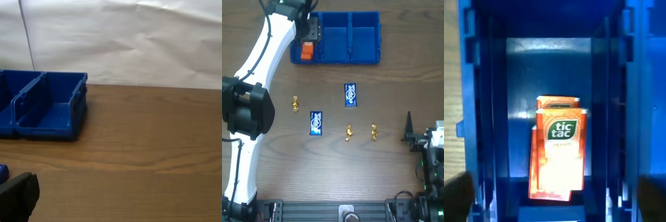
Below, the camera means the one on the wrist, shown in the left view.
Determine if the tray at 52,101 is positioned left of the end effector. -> Yes
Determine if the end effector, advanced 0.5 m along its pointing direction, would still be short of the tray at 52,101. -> No
